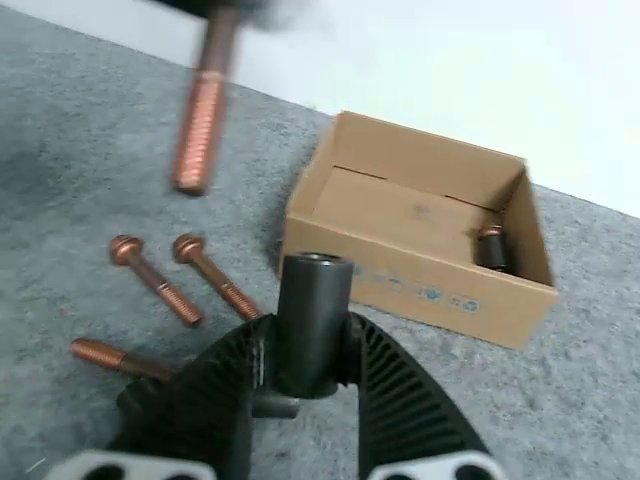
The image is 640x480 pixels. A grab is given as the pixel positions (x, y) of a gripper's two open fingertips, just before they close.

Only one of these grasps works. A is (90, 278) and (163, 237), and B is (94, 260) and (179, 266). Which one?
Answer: A

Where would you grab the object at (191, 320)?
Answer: [[125, 282], [162, 264]]

